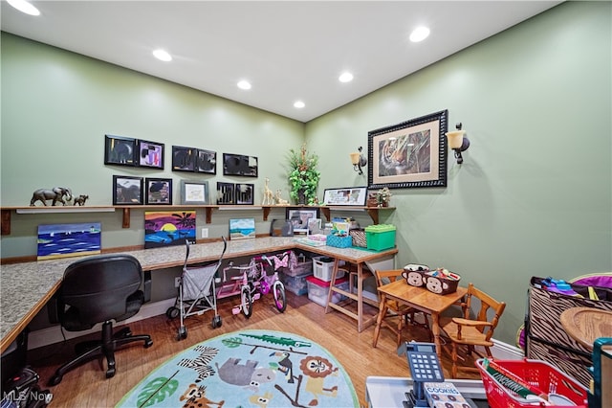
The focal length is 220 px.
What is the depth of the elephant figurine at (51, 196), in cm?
200.6
